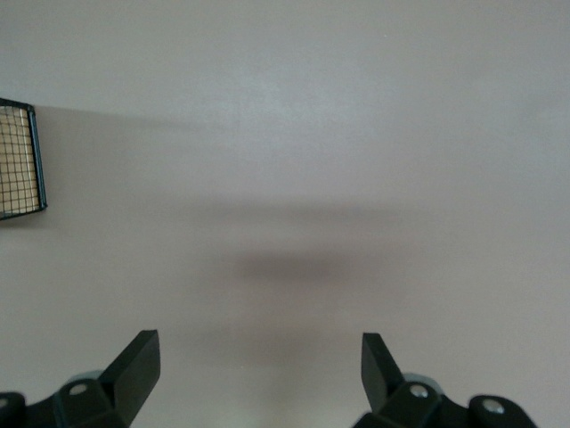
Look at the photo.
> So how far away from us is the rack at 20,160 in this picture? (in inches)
~19.4 inches
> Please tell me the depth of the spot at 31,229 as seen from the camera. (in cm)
~53.7 centimeters
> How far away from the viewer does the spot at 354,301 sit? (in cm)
~56.1 centimeters
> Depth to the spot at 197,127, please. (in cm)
~51.0 centimeters
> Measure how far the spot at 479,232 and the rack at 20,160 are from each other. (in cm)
~69.9 centimeters
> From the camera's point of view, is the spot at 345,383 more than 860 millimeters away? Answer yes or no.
No
